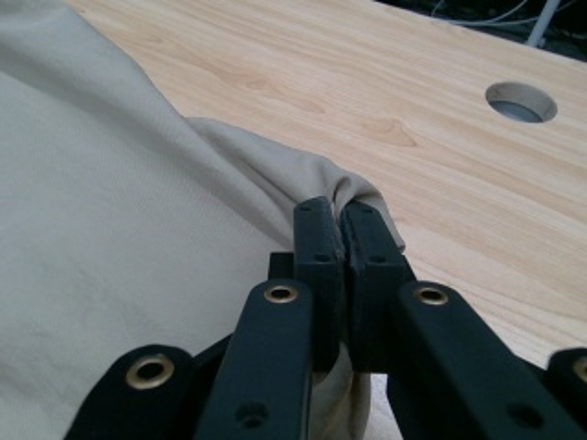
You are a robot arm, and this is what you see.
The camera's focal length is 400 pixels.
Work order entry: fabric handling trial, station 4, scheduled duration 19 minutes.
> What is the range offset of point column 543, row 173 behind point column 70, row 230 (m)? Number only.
0.083
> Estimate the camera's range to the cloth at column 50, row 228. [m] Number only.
0.159
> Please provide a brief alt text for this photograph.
Black robotic gripper pinching fabric on a wooden table
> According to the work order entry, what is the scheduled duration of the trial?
19 minutes
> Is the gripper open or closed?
The gripper is closed.
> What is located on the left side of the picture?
It is a piece of beige-grey cloth.
